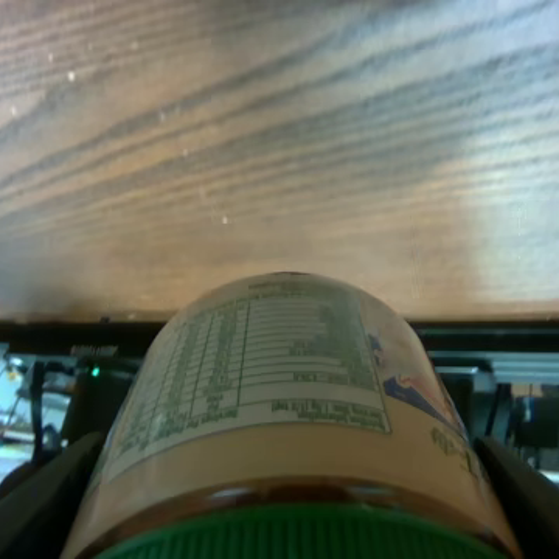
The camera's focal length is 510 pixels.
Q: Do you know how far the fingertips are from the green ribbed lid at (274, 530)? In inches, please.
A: The green ribbed lid at (274, 530) is 1.5 in away.
